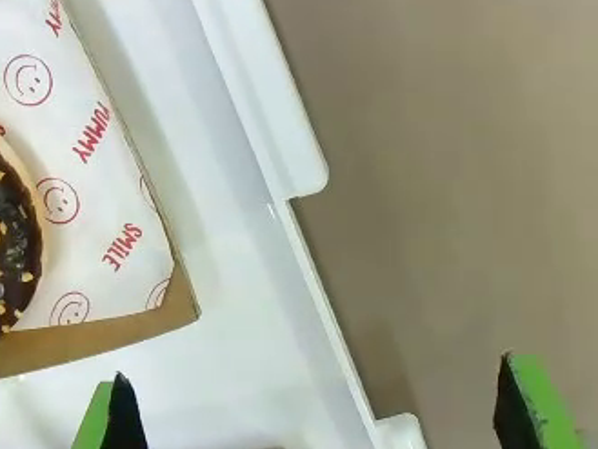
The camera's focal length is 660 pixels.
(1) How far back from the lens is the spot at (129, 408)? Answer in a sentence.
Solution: The depth is 13.9 cm.
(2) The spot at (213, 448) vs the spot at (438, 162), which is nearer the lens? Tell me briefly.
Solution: The spot at (438, 162), by the look of it.
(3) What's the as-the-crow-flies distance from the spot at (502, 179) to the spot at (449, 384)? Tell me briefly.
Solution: About 9.0 cm.
